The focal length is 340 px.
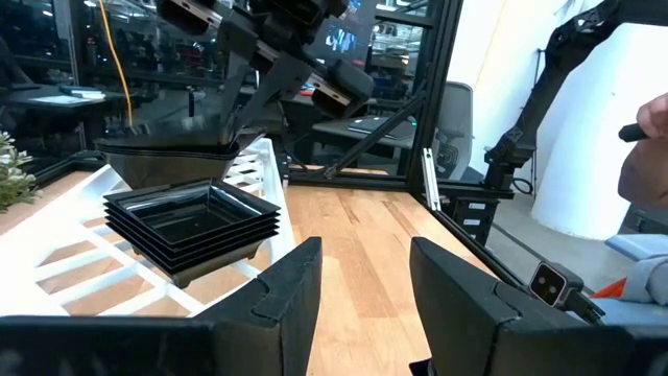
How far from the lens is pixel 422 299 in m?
0.09

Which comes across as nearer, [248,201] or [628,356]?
[628,356]

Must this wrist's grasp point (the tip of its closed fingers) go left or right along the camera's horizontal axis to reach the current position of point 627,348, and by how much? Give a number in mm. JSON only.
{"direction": "right", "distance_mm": 21}

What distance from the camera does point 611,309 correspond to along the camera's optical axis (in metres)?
0.41

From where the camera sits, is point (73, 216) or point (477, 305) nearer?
point (477, 305)

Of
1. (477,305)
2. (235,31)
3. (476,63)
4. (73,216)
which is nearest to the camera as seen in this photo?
(477,305)

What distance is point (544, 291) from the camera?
0.42 meters

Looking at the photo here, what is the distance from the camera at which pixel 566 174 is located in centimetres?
268.6

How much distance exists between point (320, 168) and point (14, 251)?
2.195 ft

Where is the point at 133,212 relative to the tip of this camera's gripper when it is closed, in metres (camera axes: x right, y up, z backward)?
(-0.115, 0.008, -0.063)

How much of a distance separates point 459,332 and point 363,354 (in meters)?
0.27

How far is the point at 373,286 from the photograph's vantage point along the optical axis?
42.3 centimetres

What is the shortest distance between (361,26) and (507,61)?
2.45m

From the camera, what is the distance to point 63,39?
3.03 m

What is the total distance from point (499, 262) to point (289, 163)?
0.54 meters

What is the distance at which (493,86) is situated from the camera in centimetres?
330.1

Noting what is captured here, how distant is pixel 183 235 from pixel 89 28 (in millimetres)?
3998

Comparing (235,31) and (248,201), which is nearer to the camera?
(248,201)

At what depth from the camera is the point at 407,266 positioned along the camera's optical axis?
0.48 m

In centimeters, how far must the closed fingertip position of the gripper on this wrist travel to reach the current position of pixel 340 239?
43.0

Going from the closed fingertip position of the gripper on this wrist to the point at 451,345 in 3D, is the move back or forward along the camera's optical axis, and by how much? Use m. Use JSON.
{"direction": "back", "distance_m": 0.033}

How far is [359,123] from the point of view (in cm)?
131.9

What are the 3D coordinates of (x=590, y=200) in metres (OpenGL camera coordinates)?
(1.980, -0.064, -2.614)

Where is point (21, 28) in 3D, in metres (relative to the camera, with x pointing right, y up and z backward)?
(-2.764, 1.428, -2.940)

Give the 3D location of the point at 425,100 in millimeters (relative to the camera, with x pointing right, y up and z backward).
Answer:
(205, 211, -782)

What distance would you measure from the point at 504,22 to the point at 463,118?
72.83 inches

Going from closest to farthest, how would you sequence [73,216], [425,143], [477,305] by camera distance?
[477,305] → [73,216] → [425,143]
